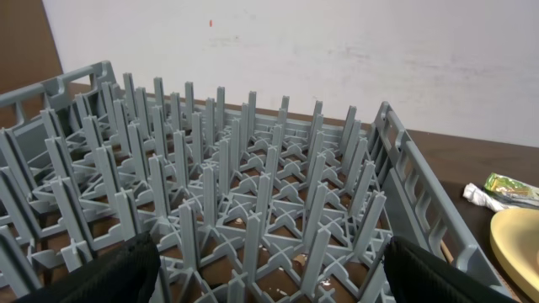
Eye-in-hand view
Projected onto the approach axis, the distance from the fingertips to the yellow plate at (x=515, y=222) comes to 20.5cm.
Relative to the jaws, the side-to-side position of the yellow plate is 31.6cm right.
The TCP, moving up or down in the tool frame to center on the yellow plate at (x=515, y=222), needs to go 16.4cm down.
